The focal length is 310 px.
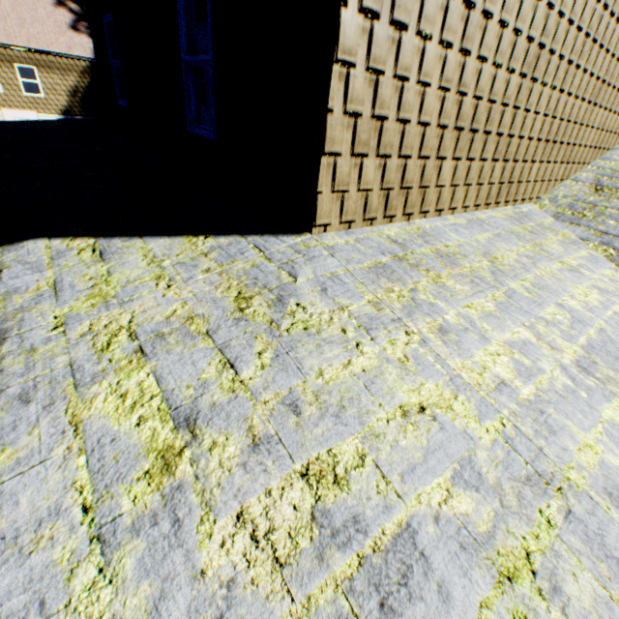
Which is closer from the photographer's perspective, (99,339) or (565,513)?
(565,513)

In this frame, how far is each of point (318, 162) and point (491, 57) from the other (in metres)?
2.24

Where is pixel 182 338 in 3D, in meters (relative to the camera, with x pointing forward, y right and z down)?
(1.86, -0.77, 0.18)

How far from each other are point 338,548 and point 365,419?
1.85 feet

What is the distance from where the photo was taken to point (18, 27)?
62.0 feet

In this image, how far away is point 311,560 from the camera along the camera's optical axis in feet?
3.63

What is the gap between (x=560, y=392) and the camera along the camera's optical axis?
2.06 metres

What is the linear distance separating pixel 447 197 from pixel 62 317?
4076 mm

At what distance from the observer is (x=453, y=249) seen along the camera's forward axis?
333 centimetres

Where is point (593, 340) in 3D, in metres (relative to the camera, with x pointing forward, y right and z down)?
(2.63, 2.41, 0.27)

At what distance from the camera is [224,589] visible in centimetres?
100

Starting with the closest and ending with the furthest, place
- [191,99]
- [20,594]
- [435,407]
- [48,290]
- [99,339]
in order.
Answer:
1. [20,594]
2. [435,407]
3. [99,339]
4. [48,290]
5. [191,99]

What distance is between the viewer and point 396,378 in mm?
1819

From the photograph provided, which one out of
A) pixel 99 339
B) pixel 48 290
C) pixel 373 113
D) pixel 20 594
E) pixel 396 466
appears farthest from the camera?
pixel 373 113

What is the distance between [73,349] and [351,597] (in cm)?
188

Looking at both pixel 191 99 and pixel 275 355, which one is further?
pixel 191 99

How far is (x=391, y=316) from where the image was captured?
224cm

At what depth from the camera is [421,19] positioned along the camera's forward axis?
94.2 inches

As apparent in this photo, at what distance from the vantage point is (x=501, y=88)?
3.41 metres

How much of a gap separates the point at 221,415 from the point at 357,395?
2.31 feet

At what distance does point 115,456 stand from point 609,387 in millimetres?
3121

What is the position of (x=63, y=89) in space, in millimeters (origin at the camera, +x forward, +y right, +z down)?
(20656, -16428, -14685)

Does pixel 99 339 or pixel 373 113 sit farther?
pixel 373 113
